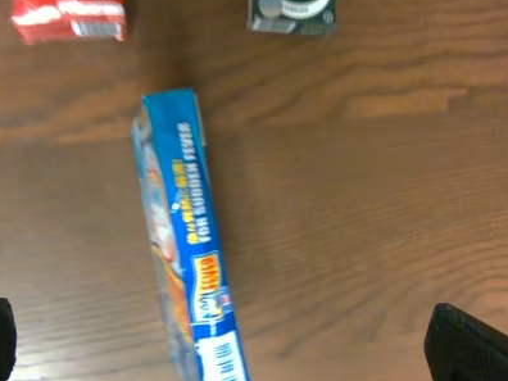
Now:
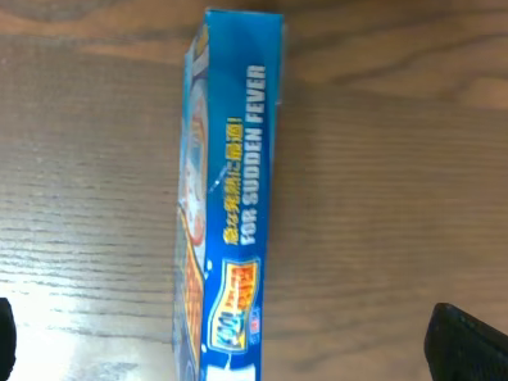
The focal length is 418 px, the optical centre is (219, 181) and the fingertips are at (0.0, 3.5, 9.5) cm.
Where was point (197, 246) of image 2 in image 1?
[172, 261]
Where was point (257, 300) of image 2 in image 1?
[223, 281]
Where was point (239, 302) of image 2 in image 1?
[210, 283]
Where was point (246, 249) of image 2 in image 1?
[206, 245]
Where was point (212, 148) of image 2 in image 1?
[166, 184]
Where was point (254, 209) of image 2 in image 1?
[205, 217]
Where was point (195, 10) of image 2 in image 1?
[132, 95]
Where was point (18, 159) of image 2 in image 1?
[14, 240]
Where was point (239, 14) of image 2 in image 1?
[164, 93]
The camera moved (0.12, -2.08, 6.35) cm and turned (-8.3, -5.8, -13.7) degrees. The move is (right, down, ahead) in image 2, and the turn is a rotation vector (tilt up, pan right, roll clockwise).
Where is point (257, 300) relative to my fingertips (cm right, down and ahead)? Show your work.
Match in image 1: (223, 281)
Lens distortion: small
With the camera's turn undone = (223, 281) rotated by (8.3, 5.8, 13.7) degrees = (248, 223)
Parallax in y = 223 - 300 = -77 px
Pixels from centre = 223 - 181 = 42 px
Depth = (focal length * move down - pixels from centre * move ahead) / parallax = (418 * (-2.08) - 42 * 6.35) / (-77) = (-869.44 - 266.7) / (-77) = -1136.14 / (-77) = 14.8 cm
Right of the camera = (x - centre x) * depth / focal length = (257 - 219) * 14.8 / 418 = 1.3 cm
Down from the camera = (y - centre y) * depth / focal length = (300 - 181) * 14.8 / 418 = 4.2 cm
From the fingertips = (right, down, depth) - fingertips = (1.3, 4.2, 14.8) - (0.0, 3.5, 9.5) = (1.3, 0.7, 5.3) cm
Would closing now pinch that exact spot? no
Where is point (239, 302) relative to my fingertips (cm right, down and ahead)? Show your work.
Match in image 1: (210, 283)
Lens distortion: small
With the camera's turn undone = (210, 283) rotated by (8.3, 5.8, 13.7) degrees = (235, 221)
Parallax in y = 221 - 302 = -81 px
Pixels from centre = 221 - 181 = 40 px
Depth = (focal length * move down - pixels from centre * move ahead) / parallax = (418 * (-2.08) - 40 * 6.35) / (-81) = (-869.44 - 254) / (-81) = -1123.44 / (-81) = 13.9 cm
Right of the camera = (x - centre x) * depth / focal length = (239 - 219) * 13.9 / 418 = 0.7 cm
Down from the camera = (y - centre y) * depth / focal length = (302 - 181) * 13.9 / 418 = 4.0 cm
From the fingertips = (right, down, depth) - fingertips = (0.7, 4.0, 13.9) - (0.0, 3.5, 9.5) = (0.7, 0.5, 4.4) cm
Would closing now pinch that exact spot? no
